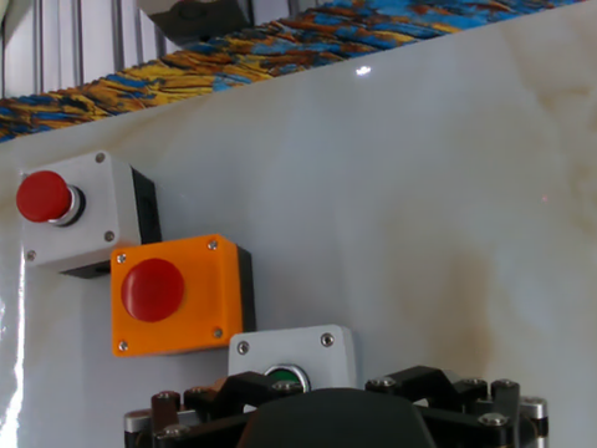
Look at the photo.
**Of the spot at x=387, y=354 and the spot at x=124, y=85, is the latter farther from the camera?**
Yes

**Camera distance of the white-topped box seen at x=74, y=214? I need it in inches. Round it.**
Approx. 16 inches

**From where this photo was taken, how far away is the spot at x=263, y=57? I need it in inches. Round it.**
Approx. 19 inches

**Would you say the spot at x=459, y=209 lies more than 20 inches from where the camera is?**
No

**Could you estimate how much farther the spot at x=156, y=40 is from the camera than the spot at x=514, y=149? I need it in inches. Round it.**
Approx. 4 inches

